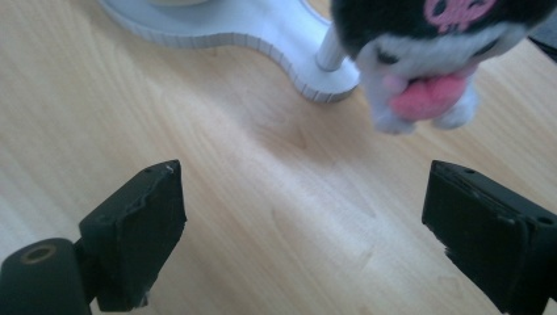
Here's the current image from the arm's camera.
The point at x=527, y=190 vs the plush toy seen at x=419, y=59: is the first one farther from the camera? Yes.
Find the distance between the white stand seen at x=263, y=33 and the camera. Close to 0.219 metres.
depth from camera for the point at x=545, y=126 Somewhere near 0.240 metres.
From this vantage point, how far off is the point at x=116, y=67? The point at x=116, y=67 sits about 0.213 metres away.
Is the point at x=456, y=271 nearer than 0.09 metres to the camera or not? No.
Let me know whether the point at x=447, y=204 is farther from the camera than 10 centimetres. No.
